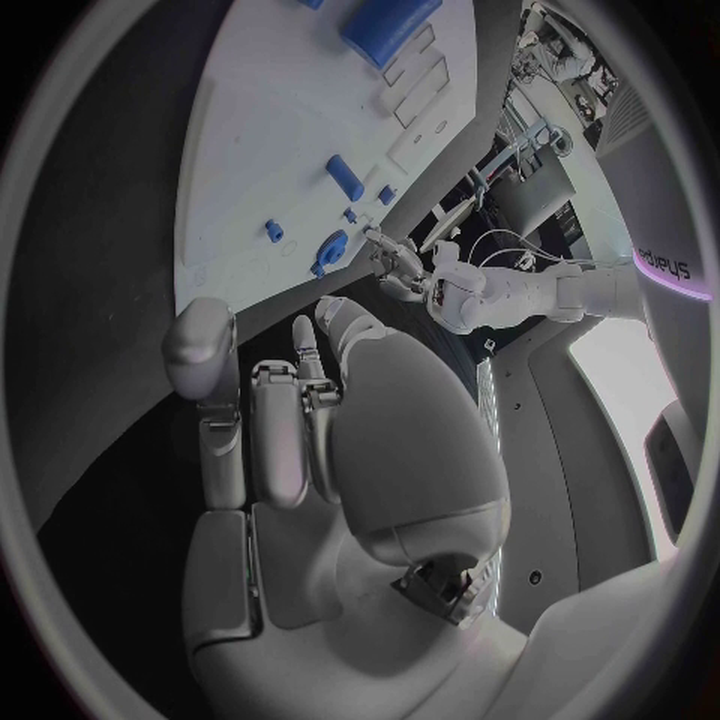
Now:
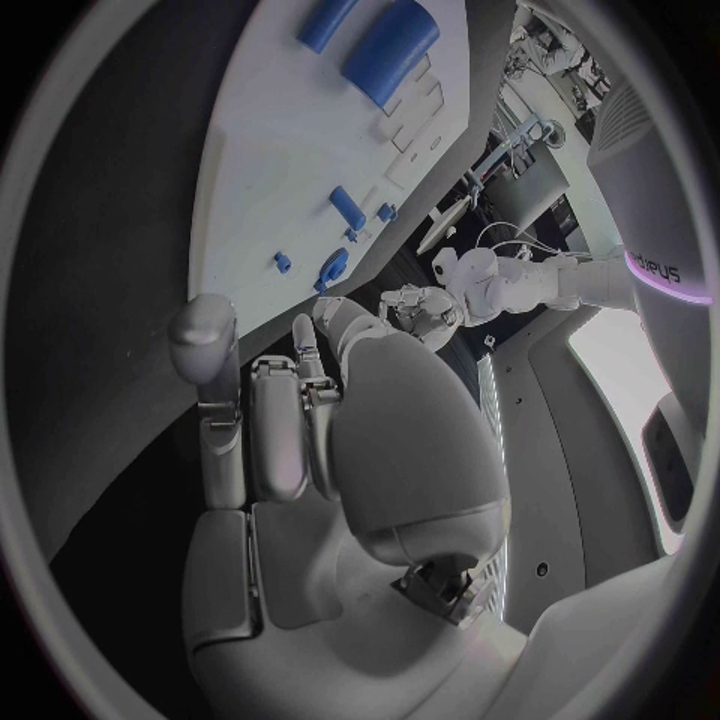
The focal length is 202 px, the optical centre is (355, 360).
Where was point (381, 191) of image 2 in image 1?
[383, 171]
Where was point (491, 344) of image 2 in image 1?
[491, 348]
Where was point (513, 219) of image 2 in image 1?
[518, 223]
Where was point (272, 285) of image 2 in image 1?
[265, 261]
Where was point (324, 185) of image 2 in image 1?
[321, 151]
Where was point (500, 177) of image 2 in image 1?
[506, 180]
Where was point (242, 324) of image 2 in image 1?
[232, 300]
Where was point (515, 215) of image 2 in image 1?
[520, 218]
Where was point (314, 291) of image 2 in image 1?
[311, 275]
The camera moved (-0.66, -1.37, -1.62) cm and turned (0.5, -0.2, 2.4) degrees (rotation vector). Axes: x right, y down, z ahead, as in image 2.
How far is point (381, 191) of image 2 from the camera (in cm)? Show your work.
Same point in image 1: (383, 171)
Lens distortion: too large to triangulate
Depth ≈ 24.8 cm
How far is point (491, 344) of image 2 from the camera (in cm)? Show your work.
Same point in image 1: (491, 348)
Lens distortion: too large to triangulate
Depth ≈ 276.3 cm
